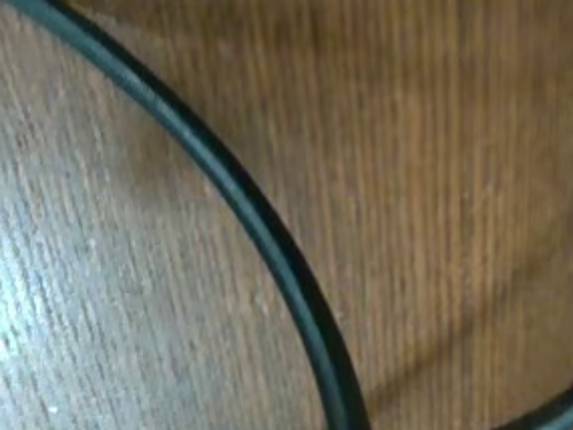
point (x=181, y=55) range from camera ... 0.111m
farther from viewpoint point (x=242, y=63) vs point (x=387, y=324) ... point (x=387, y=324)
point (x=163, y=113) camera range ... 0.113m
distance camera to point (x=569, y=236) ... 0.132m
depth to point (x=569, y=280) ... 0.136m
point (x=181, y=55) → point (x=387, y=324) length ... 0.069m
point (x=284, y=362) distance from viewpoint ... 0.140m
